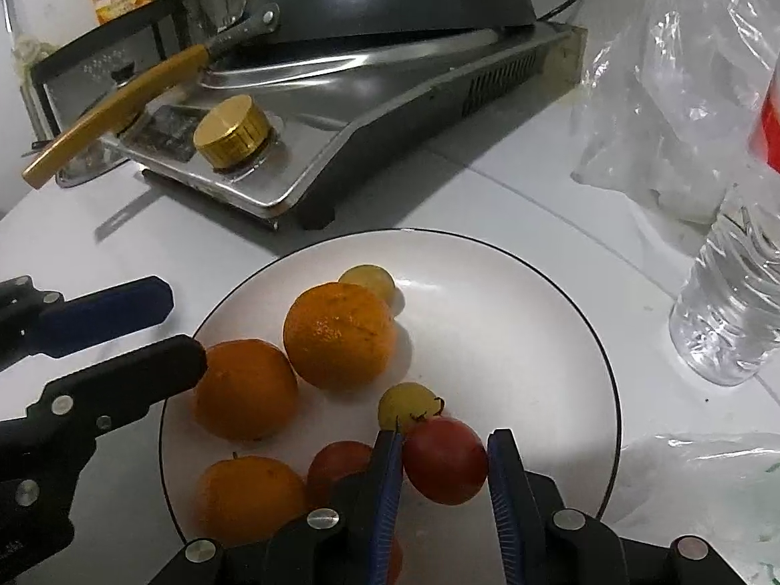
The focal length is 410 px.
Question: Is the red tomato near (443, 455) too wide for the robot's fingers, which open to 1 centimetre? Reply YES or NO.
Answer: YES

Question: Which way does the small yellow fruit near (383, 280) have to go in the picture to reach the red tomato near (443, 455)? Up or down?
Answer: down

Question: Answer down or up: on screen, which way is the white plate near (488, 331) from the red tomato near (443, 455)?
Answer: up

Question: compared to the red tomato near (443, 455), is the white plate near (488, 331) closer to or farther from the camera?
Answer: farther

